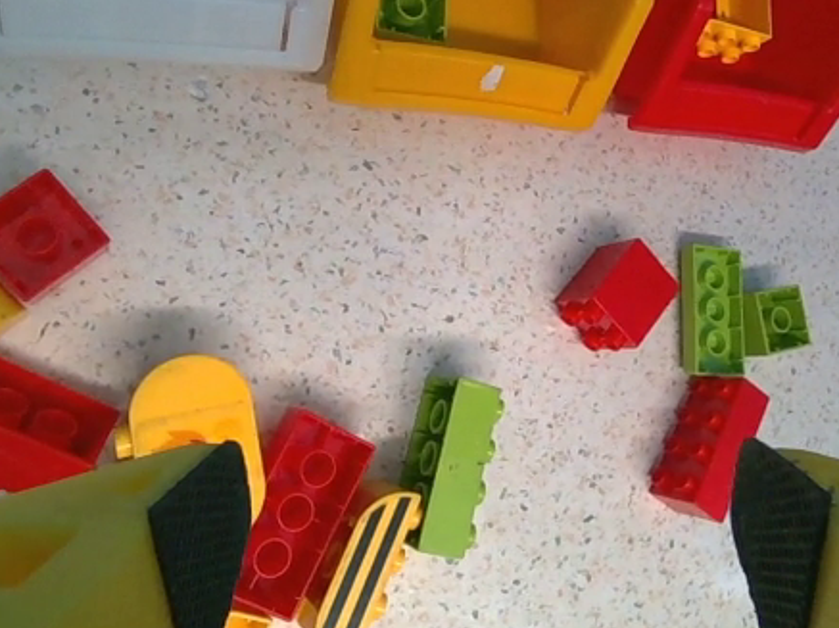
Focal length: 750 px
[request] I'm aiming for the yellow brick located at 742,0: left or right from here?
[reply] Right.
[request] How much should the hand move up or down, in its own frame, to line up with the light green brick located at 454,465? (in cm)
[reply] Down by 13.8 centimetres.
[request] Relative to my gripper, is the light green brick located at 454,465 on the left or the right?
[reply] Left.
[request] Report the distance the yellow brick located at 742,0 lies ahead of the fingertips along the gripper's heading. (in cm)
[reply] Approx. 35.0 centimetres.
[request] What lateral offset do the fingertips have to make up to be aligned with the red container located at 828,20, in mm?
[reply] Right by 171 millimetres.
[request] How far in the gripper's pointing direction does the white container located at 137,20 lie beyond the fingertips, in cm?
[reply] Approx. 18.2 centimetres.
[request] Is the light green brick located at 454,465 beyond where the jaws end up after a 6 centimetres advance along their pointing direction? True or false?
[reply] True.
